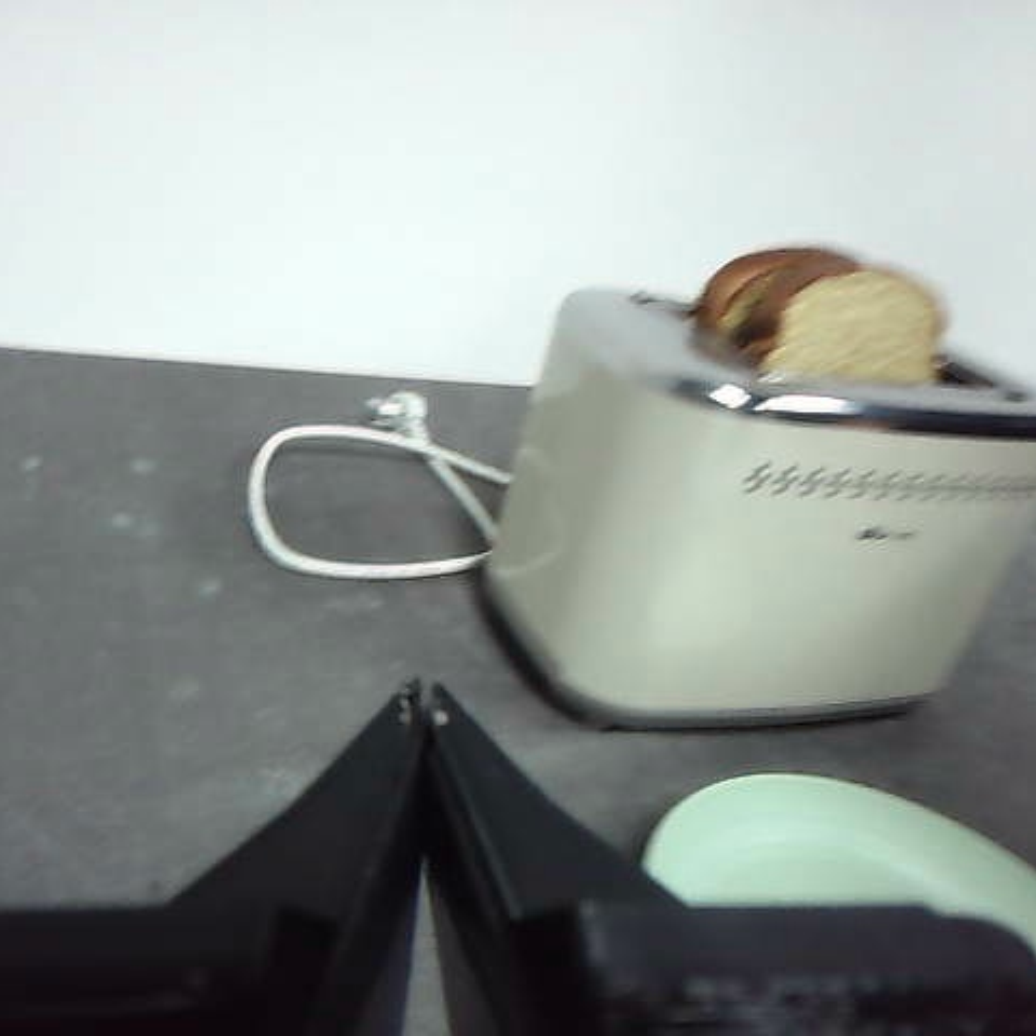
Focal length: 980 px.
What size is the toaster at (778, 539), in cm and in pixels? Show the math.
True span ≈ 24.2 cm
Edges: (510, 487), (995, 582)
Span in the image = √((995 − 510)² + (582 − 487)²) = 494 px
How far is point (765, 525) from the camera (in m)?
0.419
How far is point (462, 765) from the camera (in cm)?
10.4
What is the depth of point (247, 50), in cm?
70.8
